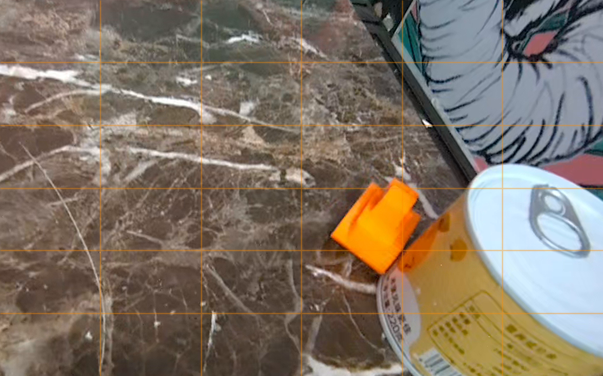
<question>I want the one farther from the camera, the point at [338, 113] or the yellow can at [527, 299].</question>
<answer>My answer is the point at [338, 113].</answer>
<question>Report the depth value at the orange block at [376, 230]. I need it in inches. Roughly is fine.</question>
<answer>It's about 8 in away.</answer>
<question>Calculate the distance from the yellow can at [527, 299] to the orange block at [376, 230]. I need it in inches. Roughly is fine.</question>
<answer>Close to 3 in.</answer>
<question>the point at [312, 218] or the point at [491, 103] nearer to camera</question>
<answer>The point at [312, 218] is nearer.</answer>
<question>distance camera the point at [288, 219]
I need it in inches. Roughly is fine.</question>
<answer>That's 9 in.</answer>
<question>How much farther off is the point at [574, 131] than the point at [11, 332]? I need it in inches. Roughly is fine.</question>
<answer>My estimate is 8 in.</answer>
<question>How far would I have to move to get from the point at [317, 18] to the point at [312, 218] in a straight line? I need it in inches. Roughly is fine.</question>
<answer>About 8 in.</answer>
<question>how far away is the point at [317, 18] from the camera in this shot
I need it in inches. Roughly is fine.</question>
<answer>The camera is 15 in from the point at [317, 18].</answer>
